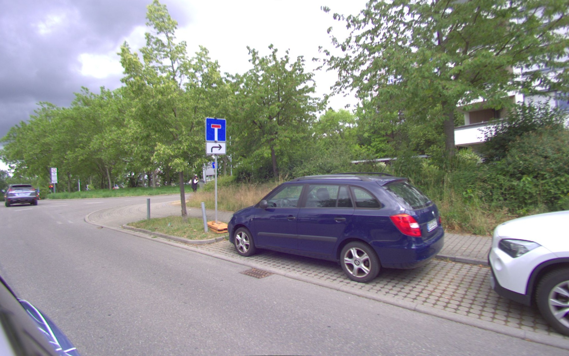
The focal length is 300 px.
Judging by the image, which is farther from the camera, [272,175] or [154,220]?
[272,175]

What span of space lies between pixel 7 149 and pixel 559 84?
217 feet

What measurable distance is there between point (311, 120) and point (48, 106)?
47.3 m

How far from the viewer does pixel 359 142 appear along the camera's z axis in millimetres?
62039

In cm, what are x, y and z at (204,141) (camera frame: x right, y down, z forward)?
(-218, -98, 855)

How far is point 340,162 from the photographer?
37.9 ft

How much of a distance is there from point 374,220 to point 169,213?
1135 cm

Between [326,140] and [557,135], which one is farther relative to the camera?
[326,140]

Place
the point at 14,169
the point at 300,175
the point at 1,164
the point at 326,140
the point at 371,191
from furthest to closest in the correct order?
the point at 1,164 > the point at 14,169 > the point at 326,140 > the point at 300,175 > the point at 371,191

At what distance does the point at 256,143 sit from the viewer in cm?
1314

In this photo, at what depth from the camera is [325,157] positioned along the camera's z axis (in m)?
13.3

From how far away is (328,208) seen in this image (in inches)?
199

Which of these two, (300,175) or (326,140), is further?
(326,140)

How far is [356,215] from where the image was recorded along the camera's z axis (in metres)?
4.21

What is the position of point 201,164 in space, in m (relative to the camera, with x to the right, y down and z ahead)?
(-2.24, -0.34, 8.38)

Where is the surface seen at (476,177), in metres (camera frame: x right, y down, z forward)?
(4.92, 0.01, 7.41)

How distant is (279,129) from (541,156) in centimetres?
763

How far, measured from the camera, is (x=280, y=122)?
558 inches

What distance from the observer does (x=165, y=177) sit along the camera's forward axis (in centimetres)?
7505

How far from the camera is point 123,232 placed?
9839mm

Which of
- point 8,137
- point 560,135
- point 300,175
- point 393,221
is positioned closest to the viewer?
point 393,221

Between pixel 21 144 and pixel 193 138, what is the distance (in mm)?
47539

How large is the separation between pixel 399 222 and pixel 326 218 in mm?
1105
